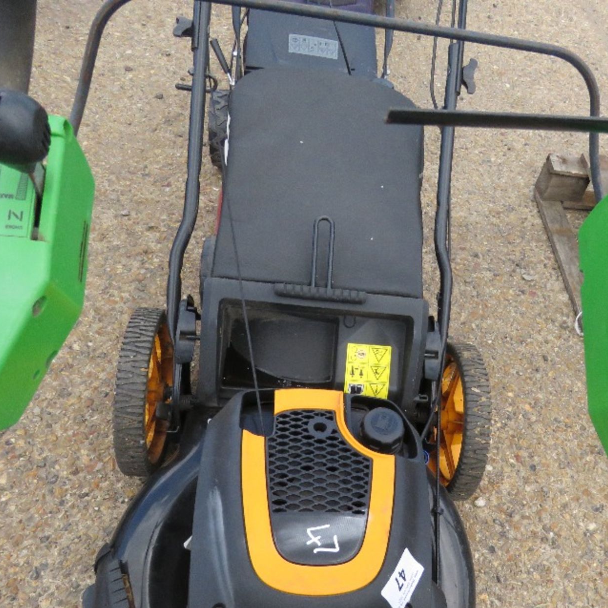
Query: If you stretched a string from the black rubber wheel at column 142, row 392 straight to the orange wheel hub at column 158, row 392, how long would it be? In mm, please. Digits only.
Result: 160
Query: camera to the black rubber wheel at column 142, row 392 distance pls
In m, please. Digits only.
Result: 1.166
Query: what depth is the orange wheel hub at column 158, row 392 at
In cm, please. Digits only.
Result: 132.4
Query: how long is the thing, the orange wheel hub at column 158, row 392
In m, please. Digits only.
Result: 0.227
